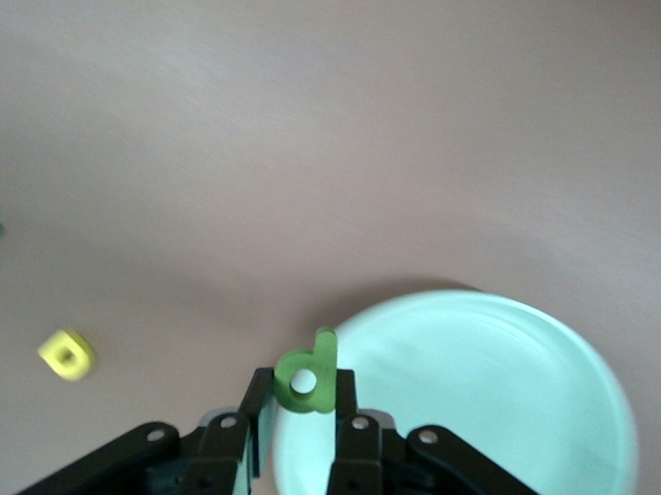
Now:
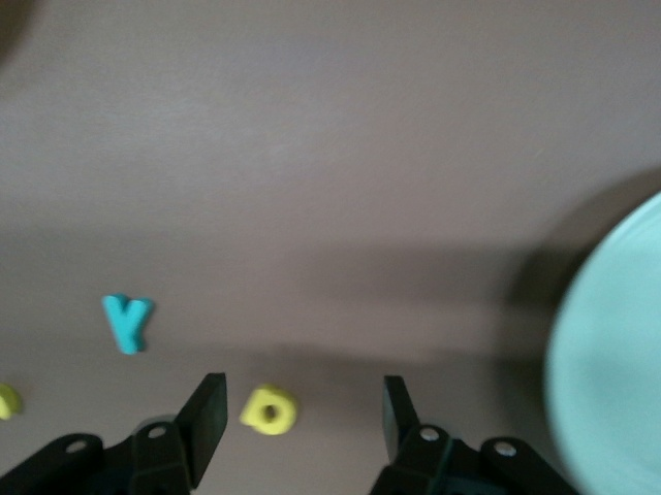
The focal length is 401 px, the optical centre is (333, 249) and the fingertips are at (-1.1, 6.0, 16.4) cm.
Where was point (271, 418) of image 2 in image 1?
[66, 361]
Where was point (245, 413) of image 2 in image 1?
[43, 347]
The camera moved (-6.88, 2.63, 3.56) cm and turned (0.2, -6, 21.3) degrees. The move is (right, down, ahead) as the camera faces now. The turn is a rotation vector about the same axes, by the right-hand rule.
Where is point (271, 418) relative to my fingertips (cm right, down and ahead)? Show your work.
Same point in image 1: (66, 361)
Lens distortion: small
With the camera's turn undone = (66, 361) rotated by (-0.2, 6, -21.3) degrees = (176, 434)
Disparity in x = 176 - 271 = -95 px
Pixels from centre = 176 - 333 = -157 px
Depth = (focal length * move right - pixels from centre * move ahead) / disparity = (401 * (-6.88) - (-157) * 3.56) / (-95) = (-2758.88 - (-558.92)) / (-95) = -2199.96 / (-95) = 23.2 cm
Right of the camera = (x - centre x) * depth / focal length = (271 - 333) * 23.2 / 401 = -3.6 cm
Down from the camera = (y - centre y) * depth / focal length = (418 - 249) * 23.2 / 401 = 9.8 cm
From the fingertips = (right, down, depth) - fingertips = (-3.6, 9.8, 23.2) - (-1.1, 6.0, 16.4) = (-2.5, 3.8, 6.8) cm
Between the fingers? no
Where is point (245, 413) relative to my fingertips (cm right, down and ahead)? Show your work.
Same point in image 1: (43, 347)
Lens distortion: small
With the camera's turn undone = (43, 347) rotated by (-0.2, 6, -21.3) degrees = (152, 428)
Disparity in x = 152 - 245 = -93 px
Pixels from centre = 152 - 333 = -181 px
Depth = (focal length * move right - pixels from centre * move ahead) / disparity = (401 * (-6.88) - (-181) * 3.56) / (-93) = (-2758.88 - (-644.36)) / (-93) = -2114.52 / (-93) = 22.7 cm
Right of the camera = (x - centre x) * depth / focal length = (245 - 333) * 22.7 / 401 = -5.0 cm
Down from the camera = (y - centre y) * depth / focal length = (413 - 249) * 22.7 / 401 = 9.3 cm
From the fingertips = (right, down, depth) - fingertips = (-5.0, 9.3, 22.7) - (-1.1, 6.0, 16.4) = (-3.9, 3.3, 6.3) cm
Between the fingers? no
